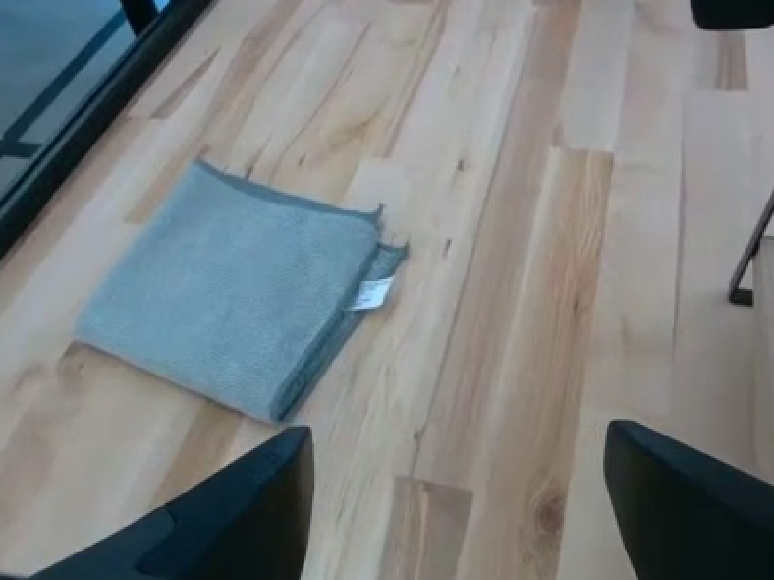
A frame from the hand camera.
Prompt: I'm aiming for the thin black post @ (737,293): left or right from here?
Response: right

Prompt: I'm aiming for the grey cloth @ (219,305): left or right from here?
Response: left

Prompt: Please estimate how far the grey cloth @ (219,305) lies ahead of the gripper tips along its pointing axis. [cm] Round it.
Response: 27 cm

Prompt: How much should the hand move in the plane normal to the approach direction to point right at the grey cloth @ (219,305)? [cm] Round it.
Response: left: 12 cm, down: 5 cm

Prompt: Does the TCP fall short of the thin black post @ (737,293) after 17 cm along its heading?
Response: yes

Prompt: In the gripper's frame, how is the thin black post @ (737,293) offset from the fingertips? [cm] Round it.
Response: right: 18 cm, down: 4 cm, forward: 25 cm

